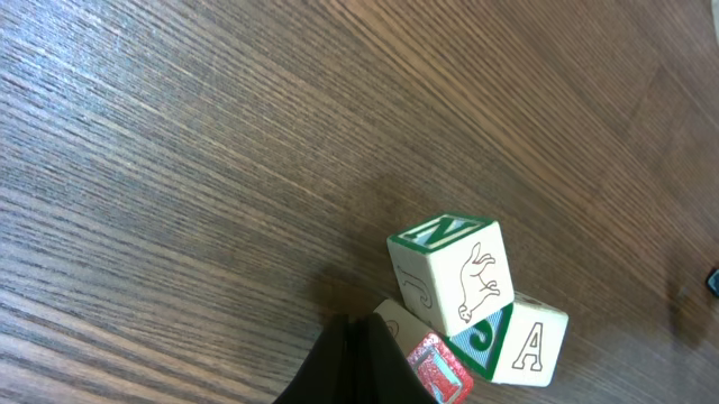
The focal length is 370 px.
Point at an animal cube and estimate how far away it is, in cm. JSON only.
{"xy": [447, 256], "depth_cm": 11.3}
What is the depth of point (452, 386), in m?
0.114
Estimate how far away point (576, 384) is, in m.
0.189
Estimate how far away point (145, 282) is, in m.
0.108
